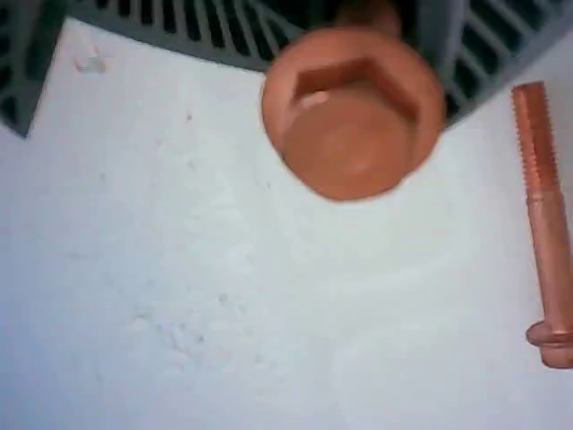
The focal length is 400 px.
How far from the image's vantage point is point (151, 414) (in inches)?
7.92

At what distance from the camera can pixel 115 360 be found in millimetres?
208

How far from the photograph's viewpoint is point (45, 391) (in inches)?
7.93

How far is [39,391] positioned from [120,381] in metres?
0.039

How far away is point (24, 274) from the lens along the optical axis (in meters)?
0.219

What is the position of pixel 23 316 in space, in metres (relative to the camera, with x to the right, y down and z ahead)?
(-0.137, 0.053, 0.212)

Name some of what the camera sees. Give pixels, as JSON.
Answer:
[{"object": "loose bolt", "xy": [542, 225]}]

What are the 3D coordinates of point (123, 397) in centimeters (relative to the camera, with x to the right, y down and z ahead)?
(-8.1, 9.1, 20.3)

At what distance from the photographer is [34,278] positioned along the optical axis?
219mm

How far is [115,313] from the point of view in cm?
21.5

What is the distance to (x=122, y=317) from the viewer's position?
0.215 metres

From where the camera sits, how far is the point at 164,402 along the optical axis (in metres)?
0.204
